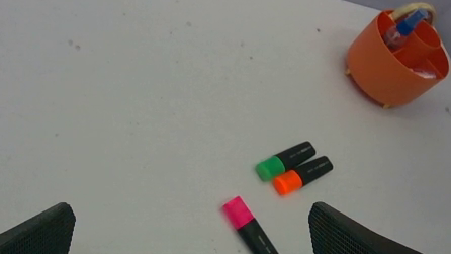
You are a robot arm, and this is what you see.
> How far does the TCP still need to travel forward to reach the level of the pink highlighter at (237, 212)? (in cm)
18.3 centimetres
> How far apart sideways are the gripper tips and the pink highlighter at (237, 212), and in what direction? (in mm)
right 42 millimetres
